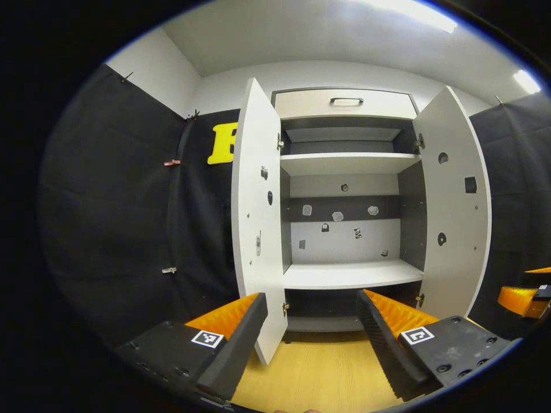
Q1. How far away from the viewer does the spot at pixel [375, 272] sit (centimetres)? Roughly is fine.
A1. About 54 cm

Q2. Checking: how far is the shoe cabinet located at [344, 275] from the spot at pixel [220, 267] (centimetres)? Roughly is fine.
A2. About 63 cm

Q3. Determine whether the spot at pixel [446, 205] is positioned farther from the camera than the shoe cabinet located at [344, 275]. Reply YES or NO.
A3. NO

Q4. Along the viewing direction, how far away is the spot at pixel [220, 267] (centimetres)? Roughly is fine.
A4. About 90 cm

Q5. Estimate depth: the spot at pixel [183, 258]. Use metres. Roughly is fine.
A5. About 0.94 m

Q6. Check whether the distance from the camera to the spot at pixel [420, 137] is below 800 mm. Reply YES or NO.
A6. YES

